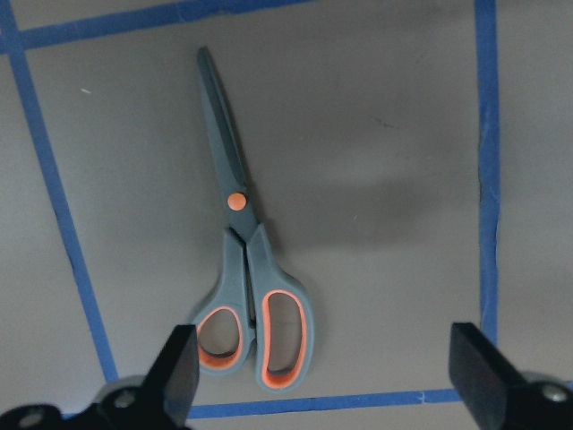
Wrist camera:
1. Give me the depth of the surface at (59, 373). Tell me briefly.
Roughly 26.8 centimetres.
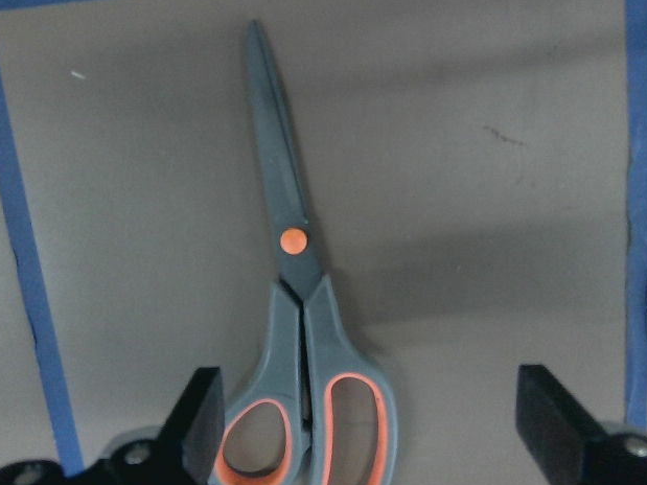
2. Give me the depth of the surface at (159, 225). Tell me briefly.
Roughly 19.0 centimetres.
